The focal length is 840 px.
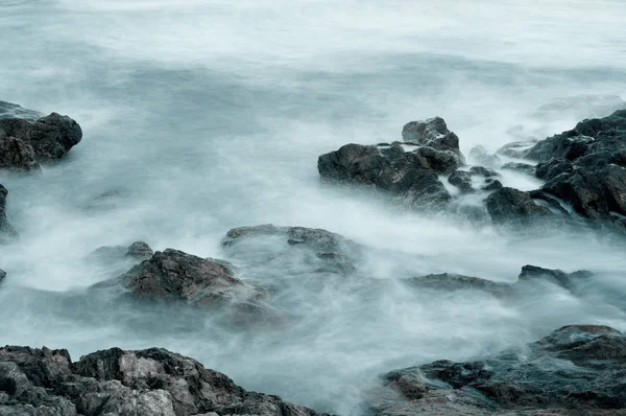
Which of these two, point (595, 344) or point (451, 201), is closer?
point (595, 344)

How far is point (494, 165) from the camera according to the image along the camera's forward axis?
1575 centimetres

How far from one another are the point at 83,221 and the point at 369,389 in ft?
22.7

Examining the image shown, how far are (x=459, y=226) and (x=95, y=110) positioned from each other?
10308 mm

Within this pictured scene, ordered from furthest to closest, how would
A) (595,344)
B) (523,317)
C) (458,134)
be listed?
(458,134) → (523,317) → (595,344)

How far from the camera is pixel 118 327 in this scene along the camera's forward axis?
9859 mm

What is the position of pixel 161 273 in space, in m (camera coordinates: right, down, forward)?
(-1.83, 0.79, 10.16)

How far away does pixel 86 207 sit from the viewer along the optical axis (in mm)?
14117

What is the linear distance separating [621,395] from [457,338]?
2.48 m

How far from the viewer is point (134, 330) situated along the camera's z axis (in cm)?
979

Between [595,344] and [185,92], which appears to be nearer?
[595,344]

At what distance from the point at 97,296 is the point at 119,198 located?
432 centimetres

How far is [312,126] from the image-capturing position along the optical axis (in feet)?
62.7

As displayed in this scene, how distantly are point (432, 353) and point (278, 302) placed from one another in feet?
6.89

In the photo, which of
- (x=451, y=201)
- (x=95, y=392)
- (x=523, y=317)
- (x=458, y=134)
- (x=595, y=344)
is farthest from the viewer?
(x=458, y=134)

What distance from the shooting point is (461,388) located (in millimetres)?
8000

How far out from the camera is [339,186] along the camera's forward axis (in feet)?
48.3

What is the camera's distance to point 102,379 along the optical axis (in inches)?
258

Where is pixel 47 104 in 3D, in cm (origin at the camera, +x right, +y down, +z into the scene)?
(-634, -248, 2016)

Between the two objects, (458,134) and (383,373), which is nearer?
(383,373)

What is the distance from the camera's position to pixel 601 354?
827 centimetres

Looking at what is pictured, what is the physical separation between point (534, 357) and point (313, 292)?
307cm

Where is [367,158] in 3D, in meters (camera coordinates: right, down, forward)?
(0.93, -0.84, 14.36)
